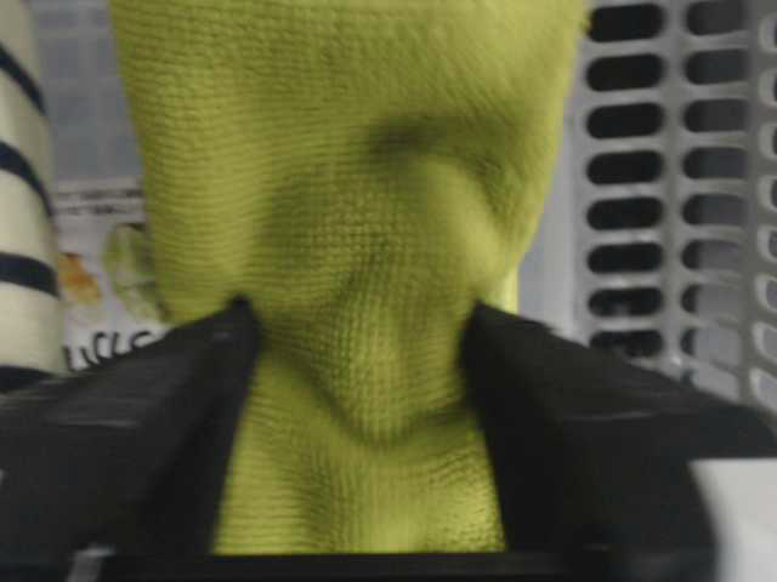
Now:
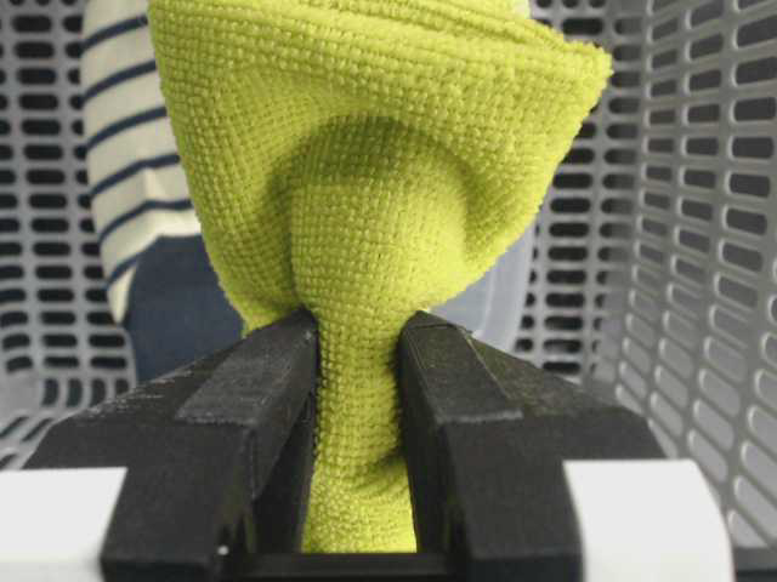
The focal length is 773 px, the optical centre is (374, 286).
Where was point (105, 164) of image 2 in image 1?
out of view
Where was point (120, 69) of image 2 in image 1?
out of view
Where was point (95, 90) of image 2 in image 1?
out of view
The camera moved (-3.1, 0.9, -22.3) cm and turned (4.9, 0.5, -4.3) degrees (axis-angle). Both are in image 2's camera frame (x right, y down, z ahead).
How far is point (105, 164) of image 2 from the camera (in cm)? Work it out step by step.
Match in image 1: out of view, so can't triangulate
Estimated depth ≈ 32.0 cm
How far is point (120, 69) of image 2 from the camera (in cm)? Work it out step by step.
Match in image 1: out of view, so can't triangulate
Estimated depth ≈ 31.4 cm
